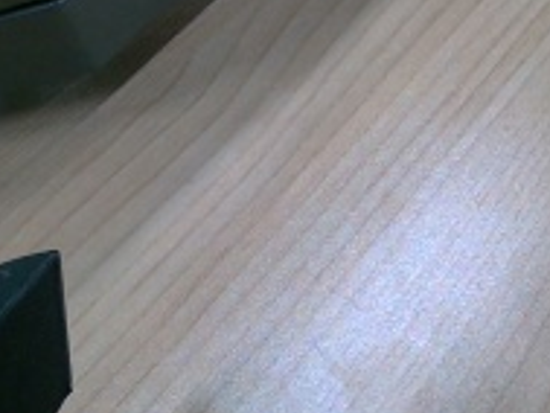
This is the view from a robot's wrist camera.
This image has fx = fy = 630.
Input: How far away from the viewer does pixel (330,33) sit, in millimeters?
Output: 181
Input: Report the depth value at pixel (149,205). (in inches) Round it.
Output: 6
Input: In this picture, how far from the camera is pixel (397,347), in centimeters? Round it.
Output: 12
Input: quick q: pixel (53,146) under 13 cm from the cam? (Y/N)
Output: N
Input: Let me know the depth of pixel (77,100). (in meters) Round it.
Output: 0.19
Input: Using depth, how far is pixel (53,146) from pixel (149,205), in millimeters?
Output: 40
